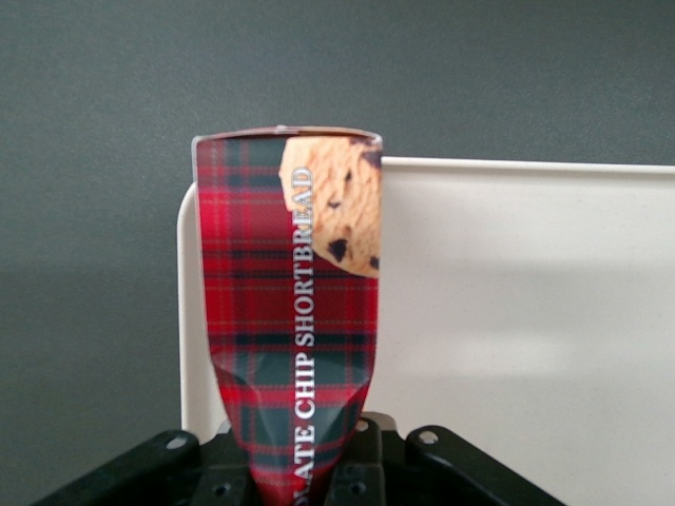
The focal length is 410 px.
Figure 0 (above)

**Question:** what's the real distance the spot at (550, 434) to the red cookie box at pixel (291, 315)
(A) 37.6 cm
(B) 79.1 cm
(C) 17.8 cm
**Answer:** C

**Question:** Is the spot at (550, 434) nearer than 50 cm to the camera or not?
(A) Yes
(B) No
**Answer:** A

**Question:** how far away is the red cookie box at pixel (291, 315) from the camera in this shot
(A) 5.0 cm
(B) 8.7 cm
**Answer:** B

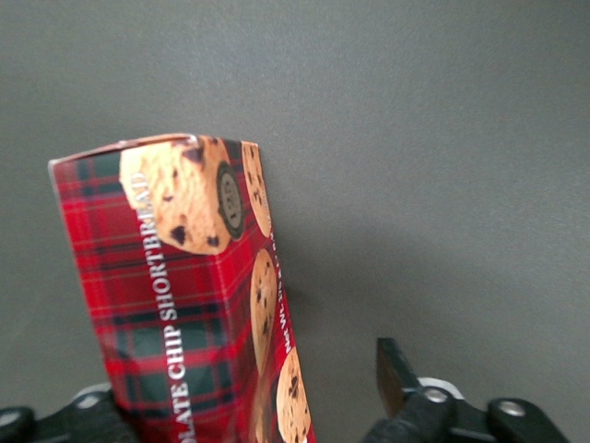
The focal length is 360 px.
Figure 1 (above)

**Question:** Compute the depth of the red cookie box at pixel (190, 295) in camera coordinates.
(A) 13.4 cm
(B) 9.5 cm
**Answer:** B

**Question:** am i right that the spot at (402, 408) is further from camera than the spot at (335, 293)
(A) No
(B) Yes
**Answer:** A

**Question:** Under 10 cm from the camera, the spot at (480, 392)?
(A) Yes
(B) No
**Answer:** B

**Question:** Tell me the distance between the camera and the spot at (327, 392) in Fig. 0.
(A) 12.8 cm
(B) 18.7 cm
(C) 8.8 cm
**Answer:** C

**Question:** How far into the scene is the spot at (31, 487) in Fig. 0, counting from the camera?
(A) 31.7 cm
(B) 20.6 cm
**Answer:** B

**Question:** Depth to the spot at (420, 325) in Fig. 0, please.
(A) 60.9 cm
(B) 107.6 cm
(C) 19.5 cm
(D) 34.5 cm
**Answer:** C

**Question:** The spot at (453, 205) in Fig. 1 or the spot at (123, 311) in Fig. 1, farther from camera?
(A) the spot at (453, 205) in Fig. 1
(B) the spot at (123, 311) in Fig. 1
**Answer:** A

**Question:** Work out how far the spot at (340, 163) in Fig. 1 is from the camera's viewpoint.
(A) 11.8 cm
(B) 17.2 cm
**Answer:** B

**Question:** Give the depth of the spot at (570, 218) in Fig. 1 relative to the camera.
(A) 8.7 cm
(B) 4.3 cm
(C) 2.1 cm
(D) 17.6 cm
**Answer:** D

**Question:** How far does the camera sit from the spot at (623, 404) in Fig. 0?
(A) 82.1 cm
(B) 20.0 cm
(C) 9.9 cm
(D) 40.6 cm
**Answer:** B

